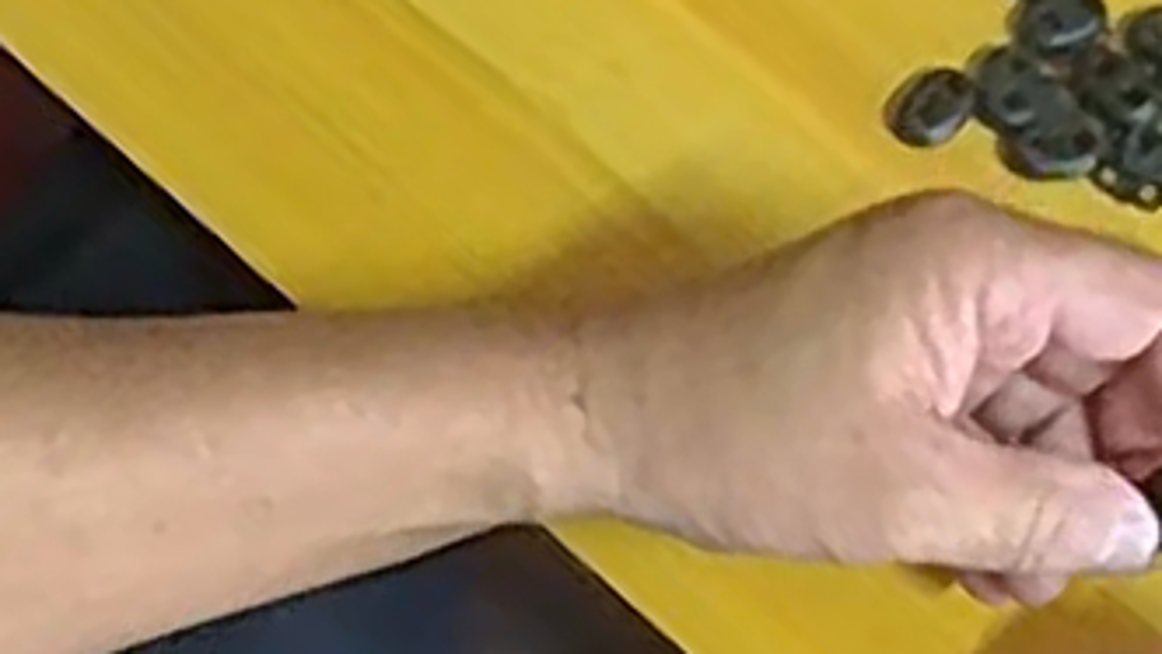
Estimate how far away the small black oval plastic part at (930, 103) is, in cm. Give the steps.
Edges: (883, 110), (976, 109)
Actual span ≈ 2.2 cm
Apparent span = √((976 - 883)² + (110 - 109)²) = 93 px
Focal length ≈ 2060 px
Distance from the camera = focal length × actual span / apparent span = 2060 × 2.2 / 93 = 48.7 cm
